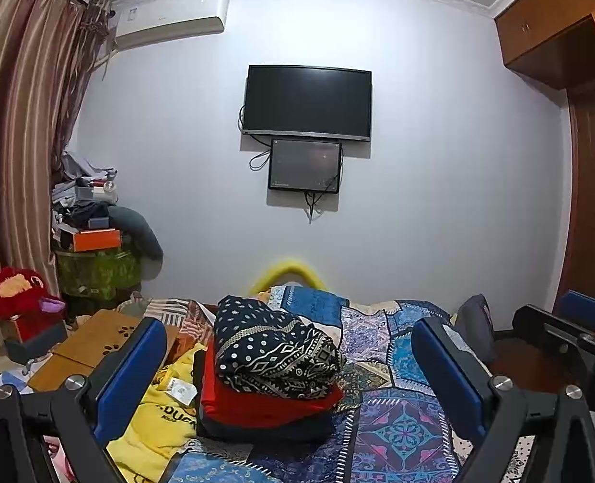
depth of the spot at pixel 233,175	1669 millimetres
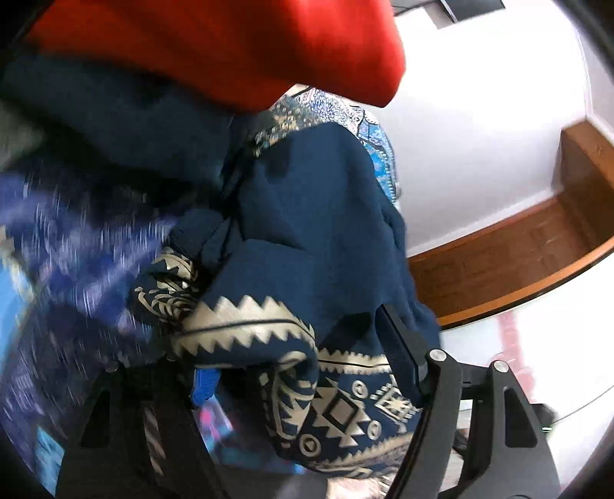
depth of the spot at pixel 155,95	66 millimetres
